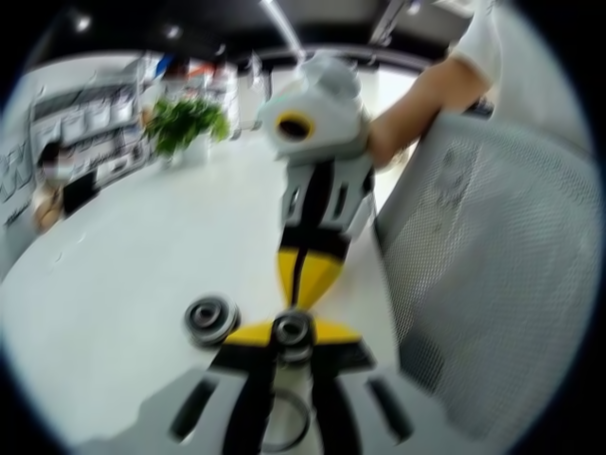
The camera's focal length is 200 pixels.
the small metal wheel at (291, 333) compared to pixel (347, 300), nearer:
small metal wheel at (291, 333)
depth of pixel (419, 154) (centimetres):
21.6
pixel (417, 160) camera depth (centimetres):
22.0
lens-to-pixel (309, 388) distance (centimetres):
10.1
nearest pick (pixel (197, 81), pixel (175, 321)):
pixel (175, 321)
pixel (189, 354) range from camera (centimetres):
11.6
